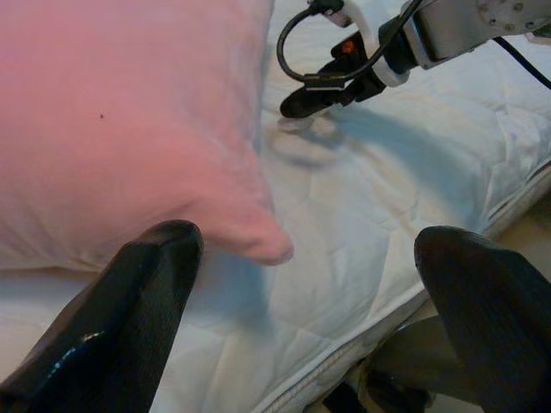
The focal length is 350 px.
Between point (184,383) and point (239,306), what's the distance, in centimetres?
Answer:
6.2 centimetres
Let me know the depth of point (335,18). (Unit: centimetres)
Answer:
31.2 centimetres
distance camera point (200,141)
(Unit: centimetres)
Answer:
18.4 centimetres
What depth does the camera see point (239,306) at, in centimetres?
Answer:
26.5 centimetres
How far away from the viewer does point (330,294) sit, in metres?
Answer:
0.294 metres
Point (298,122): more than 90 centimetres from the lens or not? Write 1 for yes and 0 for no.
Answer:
0
